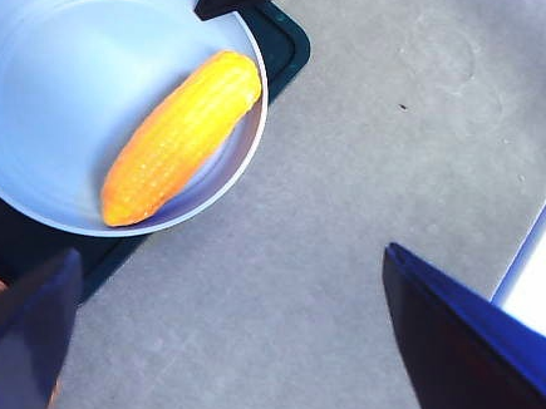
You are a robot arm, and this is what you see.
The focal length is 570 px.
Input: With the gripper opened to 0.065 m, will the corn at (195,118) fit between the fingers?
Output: Yes
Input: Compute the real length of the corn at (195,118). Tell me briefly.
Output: 0.139 m, roughly.
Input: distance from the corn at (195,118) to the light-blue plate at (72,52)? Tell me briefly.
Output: That's roughly 0.109 m.
